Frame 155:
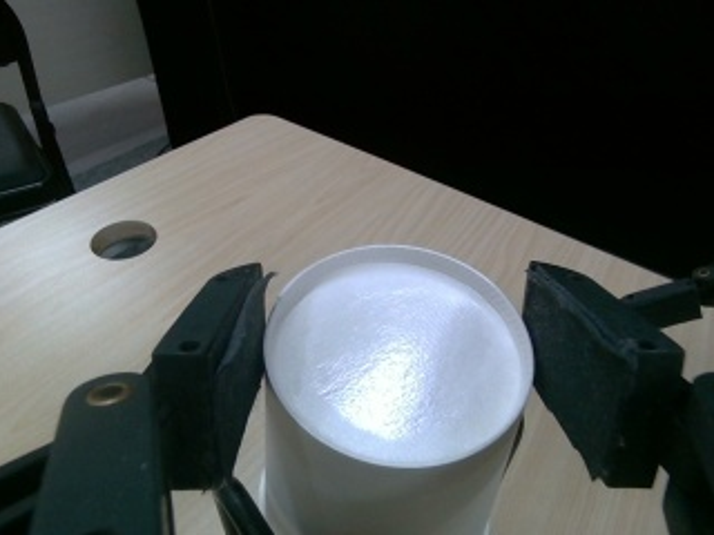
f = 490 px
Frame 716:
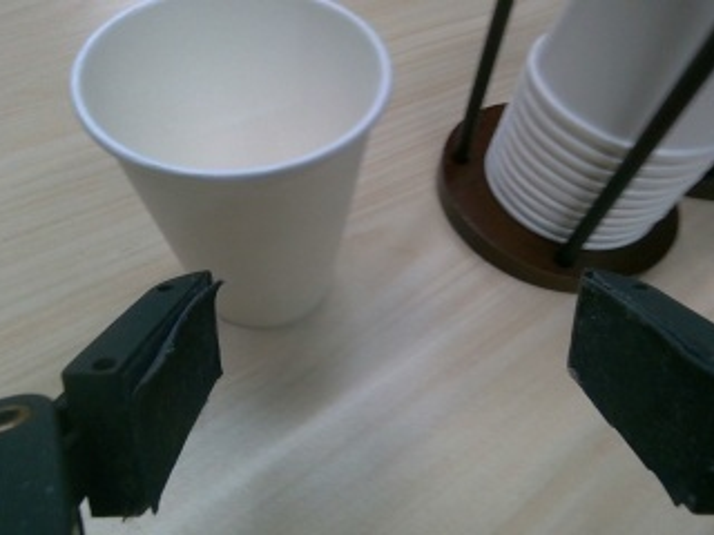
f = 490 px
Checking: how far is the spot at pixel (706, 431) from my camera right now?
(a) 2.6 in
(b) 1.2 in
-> a
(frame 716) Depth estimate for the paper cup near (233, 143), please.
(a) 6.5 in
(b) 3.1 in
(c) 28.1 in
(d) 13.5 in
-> a
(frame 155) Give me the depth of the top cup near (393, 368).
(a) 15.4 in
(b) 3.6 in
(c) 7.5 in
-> b
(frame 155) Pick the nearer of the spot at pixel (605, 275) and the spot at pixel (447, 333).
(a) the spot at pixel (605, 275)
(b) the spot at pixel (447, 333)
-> b
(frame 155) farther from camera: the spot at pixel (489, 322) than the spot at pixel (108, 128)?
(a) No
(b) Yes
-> a
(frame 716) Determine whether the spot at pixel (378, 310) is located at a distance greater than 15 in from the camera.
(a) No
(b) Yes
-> a
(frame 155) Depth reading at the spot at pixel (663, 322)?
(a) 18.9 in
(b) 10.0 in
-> b
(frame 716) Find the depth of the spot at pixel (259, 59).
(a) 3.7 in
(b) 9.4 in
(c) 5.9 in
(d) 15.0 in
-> c
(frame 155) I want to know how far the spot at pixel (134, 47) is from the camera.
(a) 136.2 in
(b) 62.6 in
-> b
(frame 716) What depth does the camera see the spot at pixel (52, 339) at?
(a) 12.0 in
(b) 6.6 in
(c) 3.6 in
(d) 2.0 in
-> b
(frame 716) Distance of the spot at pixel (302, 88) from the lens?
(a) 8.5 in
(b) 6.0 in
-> b
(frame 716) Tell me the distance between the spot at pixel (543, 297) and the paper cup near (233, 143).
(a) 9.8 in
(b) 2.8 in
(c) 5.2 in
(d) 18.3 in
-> c
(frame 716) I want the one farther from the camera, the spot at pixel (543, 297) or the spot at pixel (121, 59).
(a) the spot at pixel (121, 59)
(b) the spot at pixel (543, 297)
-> b
